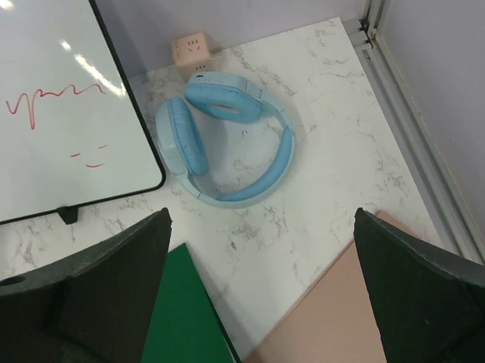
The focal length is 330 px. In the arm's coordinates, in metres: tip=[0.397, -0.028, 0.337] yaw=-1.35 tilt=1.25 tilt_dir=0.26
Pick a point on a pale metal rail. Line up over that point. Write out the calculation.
Pale metal rail: at (417, 138)
Going straight down, the gripper lands at: (290, 273)
Offset right in the image ≈ 0.202 m
Offset up in the image ≈ 0.198 m
Image right, in the arm's axes = (cos(yaw), sin(yaw)) = (cos(-1.35), sin(-1.35)) = (0.219, -0.976)
Image up, in the arm's axes = (-sin(yaw), cos(yaw)) = (0.976, 0.219)
Move = offset right * image right + offset up * image up = 0.202 * (0.219, -0.976) + 0.198 * (0.976, 0.219) = (0.237, -0.154) m
New position = tip + move = (0.397, -0.028) + (0.237, -0.154) = (0.634, -0.182) m
Length of the move = sqrt(0.237^2 + (-0.154)^2) = 0.283 m
Lined up before the move (within 0.02 m)? 0.283 >= 0.02, so no
